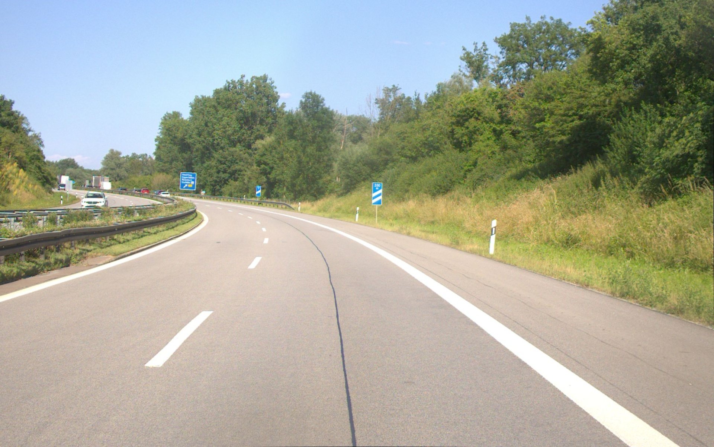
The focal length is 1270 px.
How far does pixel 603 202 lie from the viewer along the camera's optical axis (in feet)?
144

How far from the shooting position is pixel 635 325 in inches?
623

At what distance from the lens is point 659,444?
26.4ft

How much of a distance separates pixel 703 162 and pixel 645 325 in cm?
2260

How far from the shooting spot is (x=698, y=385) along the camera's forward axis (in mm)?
10701

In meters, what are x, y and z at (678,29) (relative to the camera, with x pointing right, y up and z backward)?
(9.94, 5.77, -39.08)

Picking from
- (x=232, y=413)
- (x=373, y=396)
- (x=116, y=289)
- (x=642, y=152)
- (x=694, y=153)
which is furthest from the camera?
(x=642, y=152)

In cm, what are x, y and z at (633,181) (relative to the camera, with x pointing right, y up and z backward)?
(1031, 137, -4713)

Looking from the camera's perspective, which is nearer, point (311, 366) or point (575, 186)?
point (311, 366)

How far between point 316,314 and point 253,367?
17.4 ft

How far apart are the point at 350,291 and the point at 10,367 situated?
1005cm

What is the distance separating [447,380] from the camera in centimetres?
1100

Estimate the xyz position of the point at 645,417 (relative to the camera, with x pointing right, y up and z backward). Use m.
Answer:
(2.08, -1.40, -9.09)

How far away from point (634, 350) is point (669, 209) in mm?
23196

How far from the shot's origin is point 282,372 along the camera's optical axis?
11.5 m

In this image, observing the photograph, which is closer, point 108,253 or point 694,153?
point 108,253

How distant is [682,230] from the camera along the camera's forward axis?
31779 millimetres

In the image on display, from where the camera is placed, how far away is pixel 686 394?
400 inches

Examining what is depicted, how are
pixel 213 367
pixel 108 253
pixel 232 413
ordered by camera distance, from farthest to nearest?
pixel 108 253, pixel 213 367, pixel 232 413

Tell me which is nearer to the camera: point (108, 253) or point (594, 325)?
point (594, 325)

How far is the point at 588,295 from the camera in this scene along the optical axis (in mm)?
20780

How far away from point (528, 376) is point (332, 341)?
3.35m

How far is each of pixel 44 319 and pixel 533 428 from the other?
9.51m
